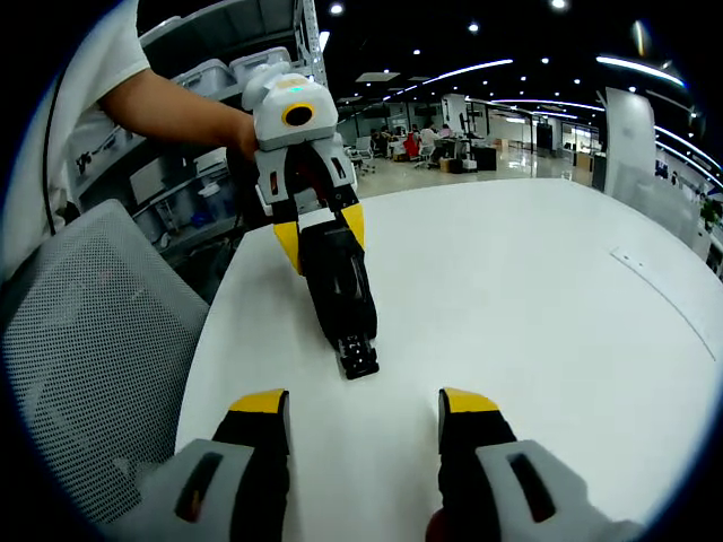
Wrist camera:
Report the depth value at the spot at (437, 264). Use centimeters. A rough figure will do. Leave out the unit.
27

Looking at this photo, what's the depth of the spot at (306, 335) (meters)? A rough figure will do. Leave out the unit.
0.20

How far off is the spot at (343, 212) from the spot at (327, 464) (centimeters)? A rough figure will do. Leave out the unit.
20

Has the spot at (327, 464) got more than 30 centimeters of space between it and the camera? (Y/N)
N.

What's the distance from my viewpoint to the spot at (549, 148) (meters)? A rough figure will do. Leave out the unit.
3.97

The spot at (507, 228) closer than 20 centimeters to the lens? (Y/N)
N.

